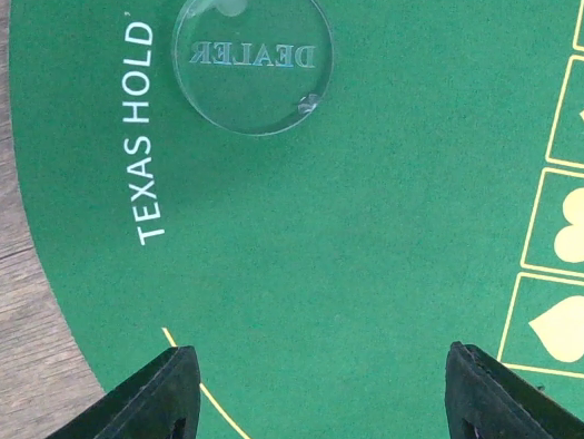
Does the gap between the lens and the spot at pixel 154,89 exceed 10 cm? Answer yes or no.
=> yes
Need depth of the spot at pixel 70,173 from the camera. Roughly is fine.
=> 18 cm
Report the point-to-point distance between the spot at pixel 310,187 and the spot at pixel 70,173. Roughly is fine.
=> 10 cm
